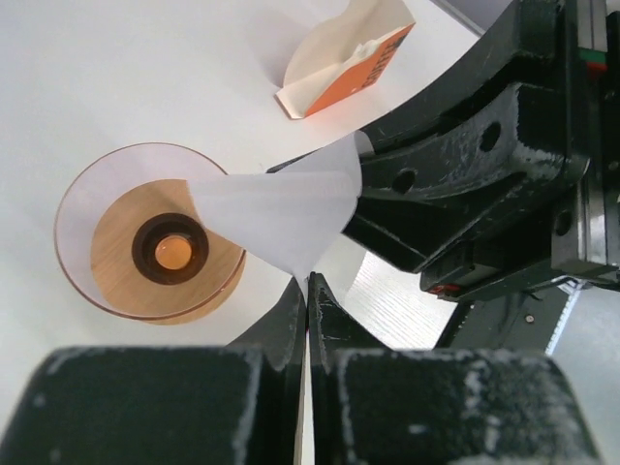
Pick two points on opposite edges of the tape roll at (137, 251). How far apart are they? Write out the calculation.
Real span ≈ 13.3 cm
Edge pixels: (124, 148), (168, 324)
Span in pixels = √((168 − 124)² + (324 − 148)²) = 181 px
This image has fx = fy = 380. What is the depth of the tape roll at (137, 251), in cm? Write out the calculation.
Distance from the camera = focal length × real span / span in pixels = 380 × 13.3 / 181 = 27.9 cm
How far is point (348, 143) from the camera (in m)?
0.149
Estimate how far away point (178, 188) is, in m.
0.314
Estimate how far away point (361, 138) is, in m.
0.145
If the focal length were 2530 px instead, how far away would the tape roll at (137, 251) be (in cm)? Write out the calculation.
Distance from the camera = focal length × real span / span in pixels = 2530 × 13.3 / 181 = 185.9 cm
